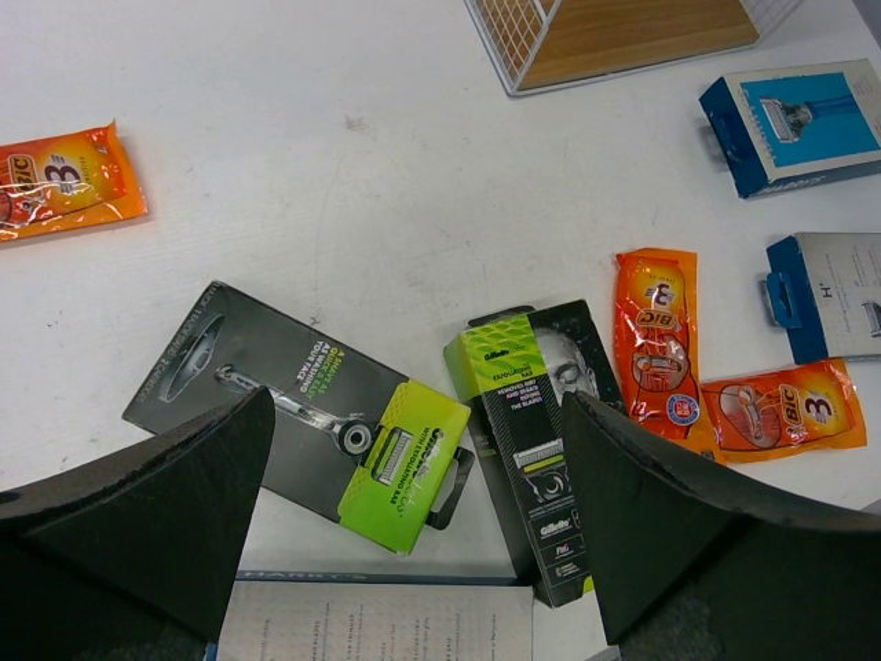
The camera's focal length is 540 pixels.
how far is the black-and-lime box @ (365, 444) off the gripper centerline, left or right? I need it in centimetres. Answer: left: 4.0 centimetres
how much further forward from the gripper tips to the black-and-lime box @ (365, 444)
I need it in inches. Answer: 2.9 inches
